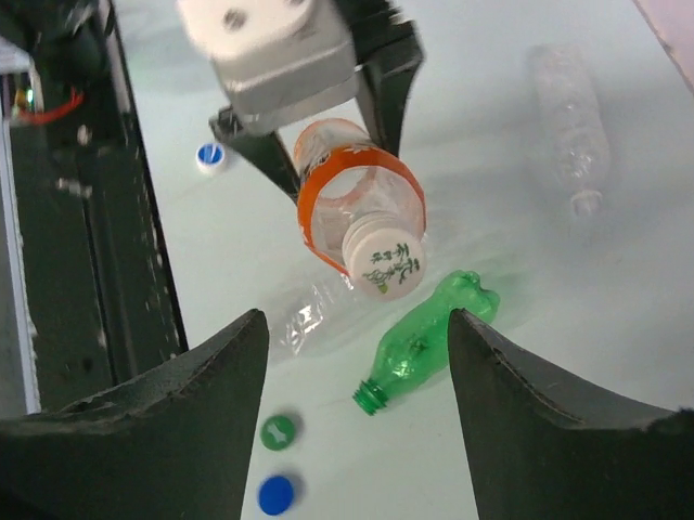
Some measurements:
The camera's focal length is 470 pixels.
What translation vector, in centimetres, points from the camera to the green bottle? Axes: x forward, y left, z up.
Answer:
(41.3, -4.6, -8.6)
